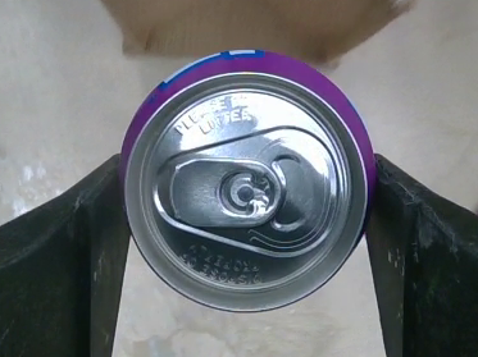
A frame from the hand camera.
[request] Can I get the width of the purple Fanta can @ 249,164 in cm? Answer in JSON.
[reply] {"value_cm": 5.7}
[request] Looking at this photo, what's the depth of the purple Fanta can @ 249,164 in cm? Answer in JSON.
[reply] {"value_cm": 11.1}
